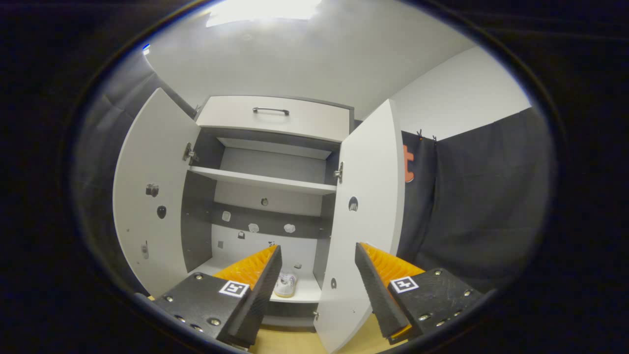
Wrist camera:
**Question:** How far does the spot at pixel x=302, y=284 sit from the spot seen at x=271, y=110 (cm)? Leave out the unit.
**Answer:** 74.1

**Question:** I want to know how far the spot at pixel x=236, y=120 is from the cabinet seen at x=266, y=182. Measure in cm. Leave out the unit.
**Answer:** 23.6

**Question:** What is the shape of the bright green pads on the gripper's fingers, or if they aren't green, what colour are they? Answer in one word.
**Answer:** Orange

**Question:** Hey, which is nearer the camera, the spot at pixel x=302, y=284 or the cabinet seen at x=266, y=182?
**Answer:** cabinet seen at x=266, y=182

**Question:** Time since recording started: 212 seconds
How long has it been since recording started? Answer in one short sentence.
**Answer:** It has been 212 seconds since recording started.

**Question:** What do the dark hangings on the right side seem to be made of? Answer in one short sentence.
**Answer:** They seem to be made of fabric.

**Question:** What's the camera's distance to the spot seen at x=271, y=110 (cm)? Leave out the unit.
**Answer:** 43.5

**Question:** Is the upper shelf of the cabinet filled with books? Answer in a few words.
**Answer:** No, it's empty.

